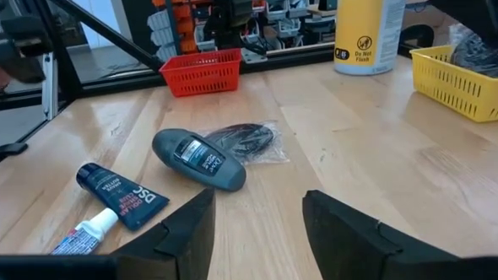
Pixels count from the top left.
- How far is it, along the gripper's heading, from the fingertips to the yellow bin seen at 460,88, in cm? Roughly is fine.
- 24 centimeters
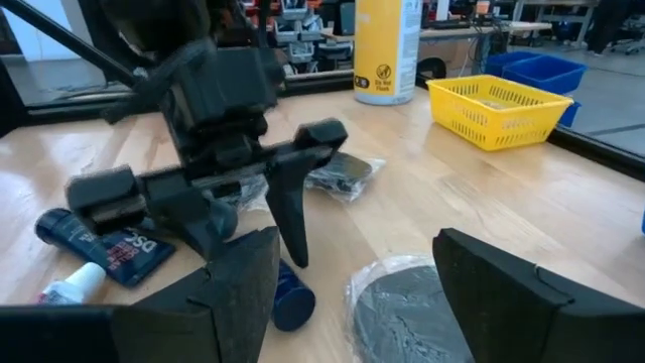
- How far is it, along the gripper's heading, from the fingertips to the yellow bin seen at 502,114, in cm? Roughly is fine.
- 27 centimeters
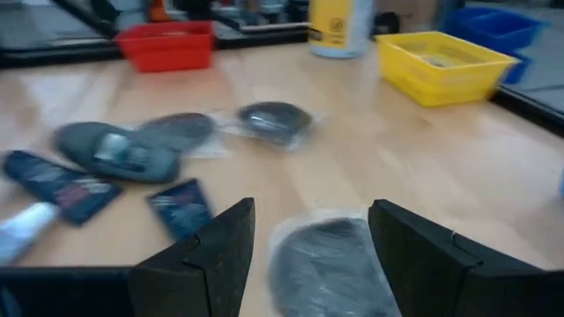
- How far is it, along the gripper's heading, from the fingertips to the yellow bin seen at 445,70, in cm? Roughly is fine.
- 25 centimeters
